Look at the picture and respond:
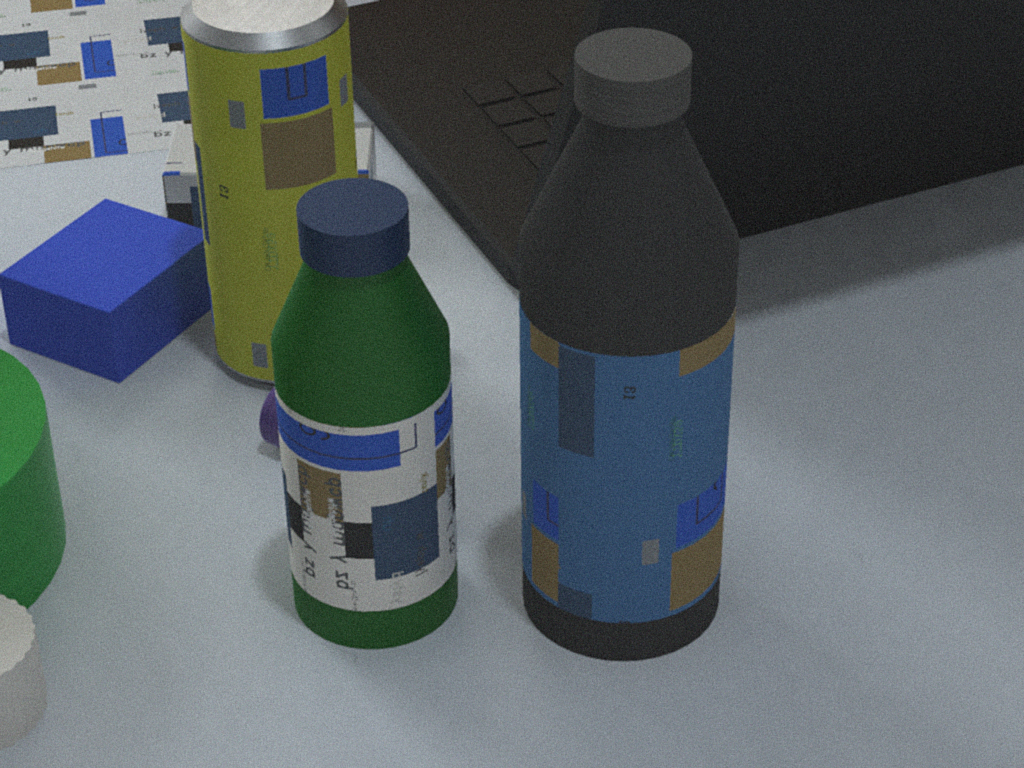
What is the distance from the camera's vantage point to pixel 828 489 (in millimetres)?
710

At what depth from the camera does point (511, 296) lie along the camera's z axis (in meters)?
0.803

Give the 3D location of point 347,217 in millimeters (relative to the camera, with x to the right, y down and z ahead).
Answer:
(-44, -44, 587)

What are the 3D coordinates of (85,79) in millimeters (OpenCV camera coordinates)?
(-182, -130, 943)

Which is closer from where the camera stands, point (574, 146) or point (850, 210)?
point (574, 146)

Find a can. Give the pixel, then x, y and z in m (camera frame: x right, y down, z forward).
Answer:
(263, 151), at (-0.079, -0.074, 0.701)

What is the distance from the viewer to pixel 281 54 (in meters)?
0.682

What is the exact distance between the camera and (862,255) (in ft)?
2.701

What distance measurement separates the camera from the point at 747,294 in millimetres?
803

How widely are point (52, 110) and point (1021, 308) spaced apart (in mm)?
405

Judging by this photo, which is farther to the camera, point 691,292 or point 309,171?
point 309,171

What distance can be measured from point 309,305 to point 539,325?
6.2 centimetres

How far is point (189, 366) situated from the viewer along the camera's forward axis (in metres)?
0.770

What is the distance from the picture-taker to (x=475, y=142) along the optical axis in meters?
0.871

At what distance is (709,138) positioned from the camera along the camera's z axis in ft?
2.500

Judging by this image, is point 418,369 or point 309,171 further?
point 309,171

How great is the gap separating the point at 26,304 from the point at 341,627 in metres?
0.193

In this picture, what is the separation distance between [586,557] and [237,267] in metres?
0.176
